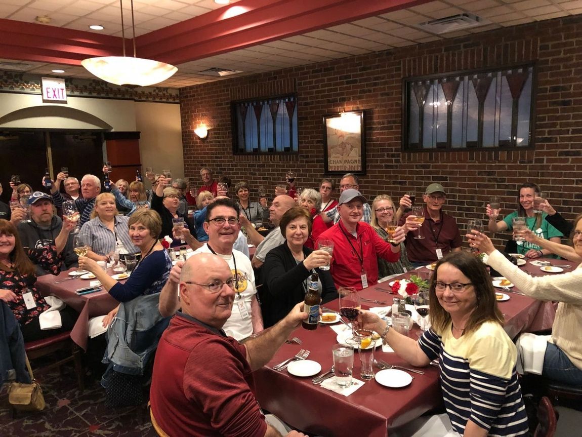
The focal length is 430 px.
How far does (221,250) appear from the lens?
105 inches

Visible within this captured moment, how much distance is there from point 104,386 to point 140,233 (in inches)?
42.6

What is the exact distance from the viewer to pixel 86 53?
20.0ft

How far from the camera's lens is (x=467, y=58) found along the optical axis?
18.3 ft

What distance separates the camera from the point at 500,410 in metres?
1.71

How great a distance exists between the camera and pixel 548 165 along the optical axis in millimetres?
5145

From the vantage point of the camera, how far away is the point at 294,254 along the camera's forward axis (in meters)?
3.03

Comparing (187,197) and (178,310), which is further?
(187,197)

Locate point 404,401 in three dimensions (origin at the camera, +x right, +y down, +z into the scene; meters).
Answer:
(0.45, 0.73, 1.71)

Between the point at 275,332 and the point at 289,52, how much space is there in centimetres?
527

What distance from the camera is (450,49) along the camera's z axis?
5707 mm

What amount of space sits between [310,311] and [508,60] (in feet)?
15.6

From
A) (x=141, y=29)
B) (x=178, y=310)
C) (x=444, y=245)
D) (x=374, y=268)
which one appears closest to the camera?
(x=178, y=310)

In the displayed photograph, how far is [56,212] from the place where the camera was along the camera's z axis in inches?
252

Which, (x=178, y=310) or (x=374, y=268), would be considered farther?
(x=374, y=268)

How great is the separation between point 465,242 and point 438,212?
0.41m

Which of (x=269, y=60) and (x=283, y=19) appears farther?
(x=269, y=60)

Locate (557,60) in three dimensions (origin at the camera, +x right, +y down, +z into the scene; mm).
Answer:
(3056, -1814, 4938)

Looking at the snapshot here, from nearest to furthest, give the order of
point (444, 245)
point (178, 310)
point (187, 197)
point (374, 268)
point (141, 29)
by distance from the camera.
point (178, 310)
point (374, 268)
point (444, 245)
point (141, 29)
point (187, 197)

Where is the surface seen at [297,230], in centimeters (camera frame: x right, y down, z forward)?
(4, 8, 295)

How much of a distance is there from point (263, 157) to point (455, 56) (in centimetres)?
383

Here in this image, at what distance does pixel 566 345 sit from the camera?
232 cm

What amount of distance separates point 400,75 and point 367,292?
4.20 metres
